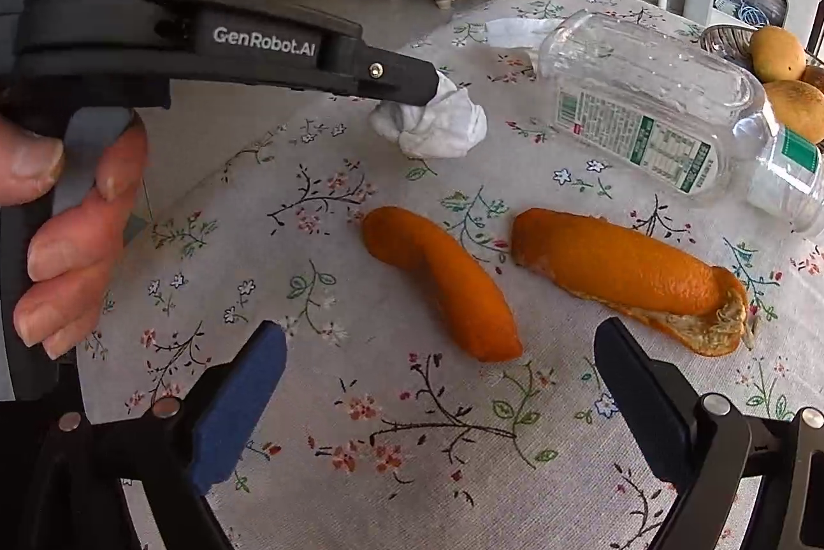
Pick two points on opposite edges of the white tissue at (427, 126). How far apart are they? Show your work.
Real size ≈ 3.6 cm
Endpoints: (395, 142), (474, 104)
Size in pixels = √((474 - 395)² + (142 - 104)²) = 88 px
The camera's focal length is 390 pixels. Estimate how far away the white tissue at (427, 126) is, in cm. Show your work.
Depth = focal length × real size / size in pixels = 390 × 3.6 / 88 = 16.0 cm
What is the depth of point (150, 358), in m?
0.14
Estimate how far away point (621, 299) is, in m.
0.12
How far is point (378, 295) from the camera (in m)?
0.15
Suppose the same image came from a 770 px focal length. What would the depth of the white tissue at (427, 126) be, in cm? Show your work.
Depth = focal length × real size / size in pixels = 770 × 3.6 / 88 = 31.5 cm
